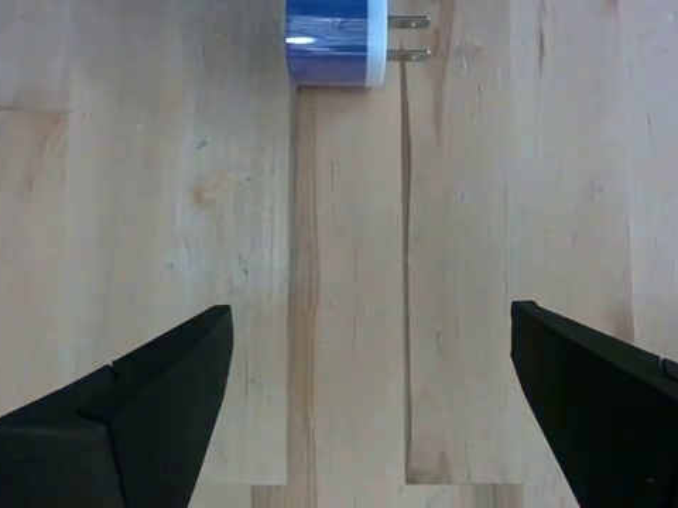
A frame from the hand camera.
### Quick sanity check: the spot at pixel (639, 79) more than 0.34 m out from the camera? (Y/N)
N

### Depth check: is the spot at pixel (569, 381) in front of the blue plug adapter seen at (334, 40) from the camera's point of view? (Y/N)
Y

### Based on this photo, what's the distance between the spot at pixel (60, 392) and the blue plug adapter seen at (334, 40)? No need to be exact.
Roughly 0.13 m.

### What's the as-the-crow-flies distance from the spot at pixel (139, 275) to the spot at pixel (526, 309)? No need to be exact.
It comes to 0.14 m.

